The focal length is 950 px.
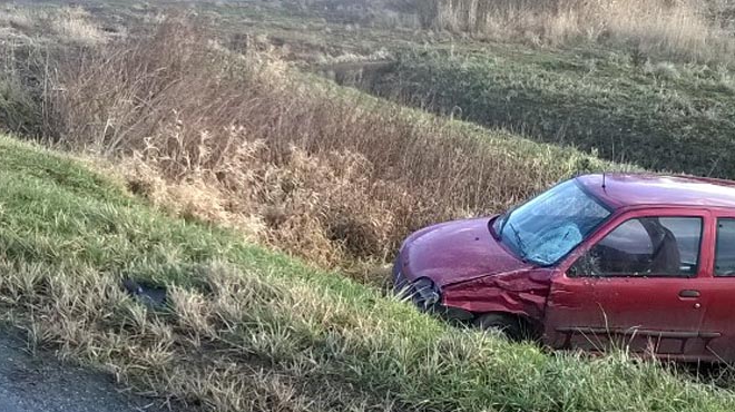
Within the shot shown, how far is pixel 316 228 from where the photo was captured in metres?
10.4

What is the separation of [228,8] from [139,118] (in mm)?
18450

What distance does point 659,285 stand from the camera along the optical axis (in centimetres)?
743

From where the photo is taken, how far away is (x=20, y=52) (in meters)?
16.2

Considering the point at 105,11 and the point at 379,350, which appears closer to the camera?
the point at 379,350

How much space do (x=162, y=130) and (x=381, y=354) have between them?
7.68 m

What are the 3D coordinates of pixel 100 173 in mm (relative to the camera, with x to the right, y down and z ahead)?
(-2577, -318, 9049)

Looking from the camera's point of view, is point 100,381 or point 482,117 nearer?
point 100,381

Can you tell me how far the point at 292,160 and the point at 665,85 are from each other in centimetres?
1152

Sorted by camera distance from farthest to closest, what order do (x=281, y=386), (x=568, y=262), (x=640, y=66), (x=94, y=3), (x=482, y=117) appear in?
(x=94, y=3)
(x=640, y=66)
(x=482, y=117)
(x=568, y=262)
(x=281, y=386)

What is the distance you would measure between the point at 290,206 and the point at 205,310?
5.79 meters

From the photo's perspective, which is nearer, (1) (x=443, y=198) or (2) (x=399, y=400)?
(2) (x=399, y=400)

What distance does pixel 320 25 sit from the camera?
27.7 m

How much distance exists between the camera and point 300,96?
45.6ft

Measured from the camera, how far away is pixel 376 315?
5100 millimetres

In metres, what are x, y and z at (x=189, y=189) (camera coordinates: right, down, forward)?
(-1.87, -0.17, 9.88)

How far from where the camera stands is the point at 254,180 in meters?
11.1

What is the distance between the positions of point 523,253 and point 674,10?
938 inches

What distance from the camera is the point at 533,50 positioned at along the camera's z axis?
25.8m

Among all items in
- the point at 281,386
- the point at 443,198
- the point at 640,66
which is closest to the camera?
the point at 281,386

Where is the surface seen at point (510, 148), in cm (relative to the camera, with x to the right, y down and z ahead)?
(211, -85, 1408)

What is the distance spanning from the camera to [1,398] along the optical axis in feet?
13.1

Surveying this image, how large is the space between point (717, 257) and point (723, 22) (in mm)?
23977
